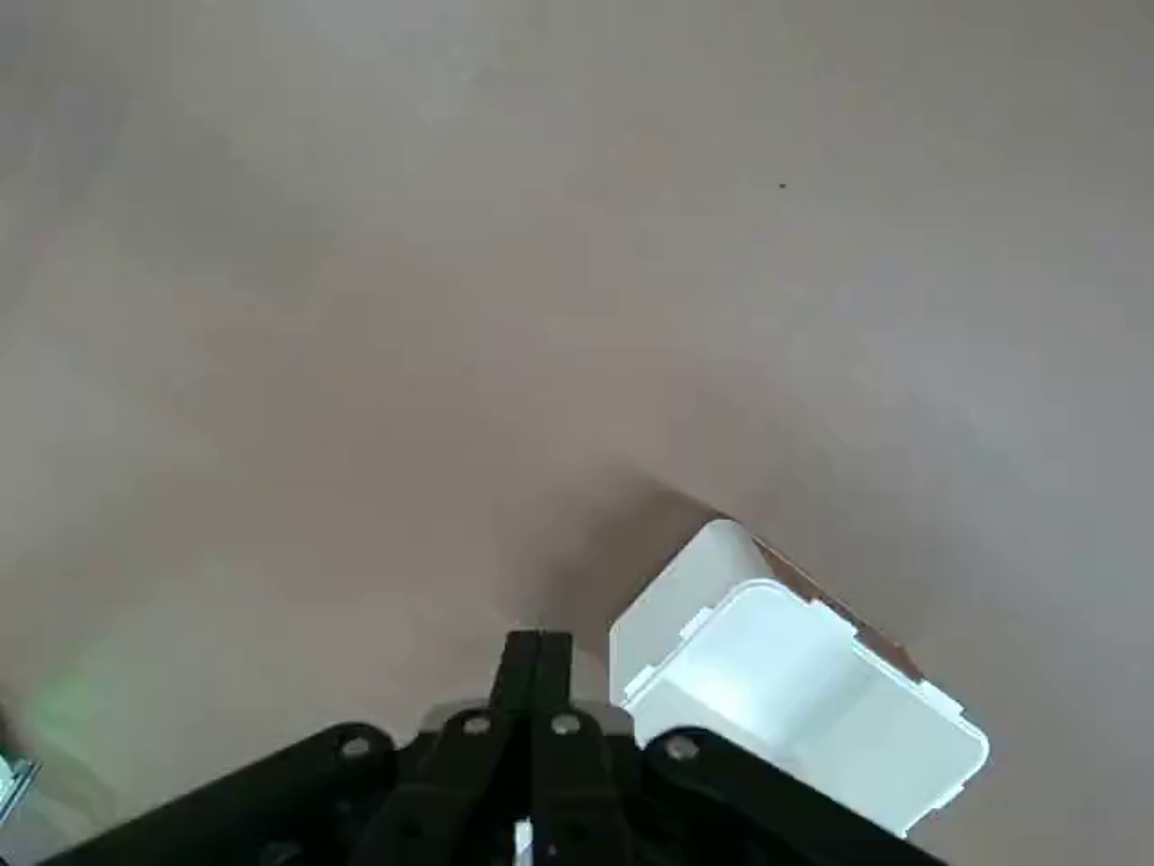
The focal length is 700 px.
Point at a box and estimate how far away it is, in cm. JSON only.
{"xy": [794, 682], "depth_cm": 54.1}
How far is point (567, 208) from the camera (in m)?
0.430
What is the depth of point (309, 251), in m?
0.435
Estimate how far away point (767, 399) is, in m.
0.474
